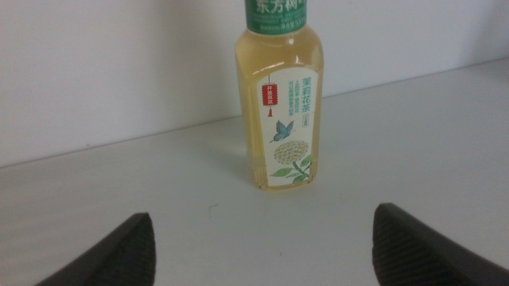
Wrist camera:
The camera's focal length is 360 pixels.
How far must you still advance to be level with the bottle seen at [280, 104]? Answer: Approx. 15.3 centimetres.
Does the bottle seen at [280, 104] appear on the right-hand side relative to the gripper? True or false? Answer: true
